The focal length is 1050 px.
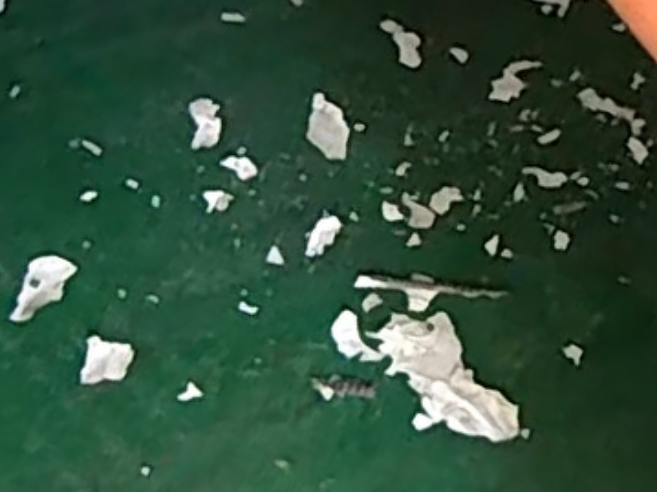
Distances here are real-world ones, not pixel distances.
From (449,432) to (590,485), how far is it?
8.9 cm

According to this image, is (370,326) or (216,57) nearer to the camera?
(370,326)

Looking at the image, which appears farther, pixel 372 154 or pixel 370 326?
pixel 372 154

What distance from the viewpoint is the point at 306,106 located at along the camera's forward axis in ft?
2.533

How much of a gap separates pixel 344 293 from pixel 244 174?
0.119 metres

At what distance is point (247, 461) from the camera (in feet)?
2.061

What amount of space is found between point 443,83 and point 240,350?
264 millimetres

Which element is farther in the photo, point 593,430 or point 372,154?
point 372,154

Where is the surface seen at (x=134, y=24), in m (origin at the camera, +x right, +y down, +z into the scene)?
(-0.150, -0.172, 0.816)

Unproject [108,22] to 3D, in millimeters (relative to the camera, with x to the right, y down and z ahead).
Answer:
(-170, -173, 817)

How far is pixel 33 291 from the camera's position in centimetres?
69.1

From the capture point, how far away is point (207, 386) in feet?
2.146

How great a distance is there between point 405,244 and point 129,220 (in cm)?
19.0

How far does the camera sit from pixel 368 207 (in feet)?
2.365

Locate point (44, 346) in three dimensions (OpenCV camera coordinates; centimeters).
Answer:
(-18.0, 6.4, 67.1)

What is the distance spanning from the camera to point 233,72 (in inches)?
31.08

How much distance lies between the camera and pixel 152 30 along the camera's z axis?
2.670ft

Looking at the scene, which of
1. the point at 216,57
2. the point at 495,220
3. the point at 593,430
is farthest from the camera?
the point at 216,57

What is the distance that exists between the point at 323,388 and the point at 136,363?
11.9 cm

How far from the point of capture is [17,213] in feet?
2.378

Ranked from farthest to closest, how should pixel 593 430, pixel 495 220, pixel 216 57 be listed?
pixel 216 57, pixel 495 220, pixel 593 430

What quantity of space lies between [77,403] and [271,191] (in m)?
0.194

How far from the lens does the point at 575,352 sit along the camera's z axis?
0.663 metres
